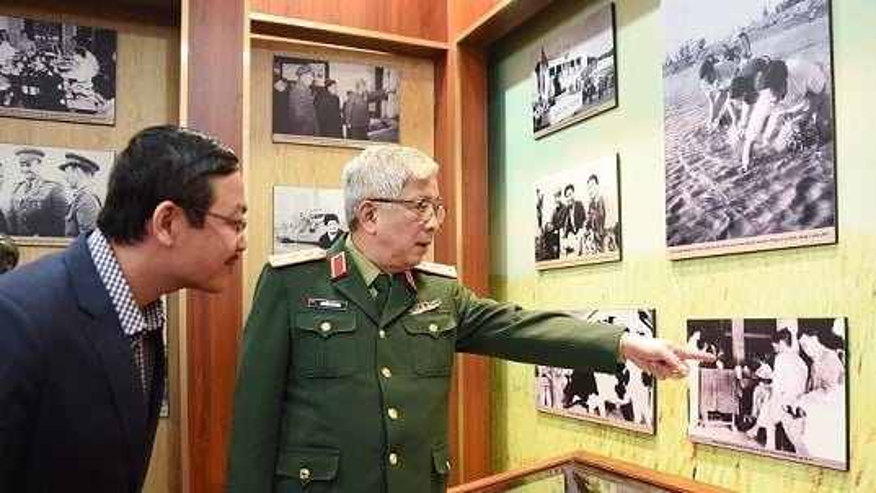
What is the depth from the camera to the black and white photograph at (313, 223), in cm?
286.3
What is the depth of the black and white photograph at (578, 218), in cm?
245.5
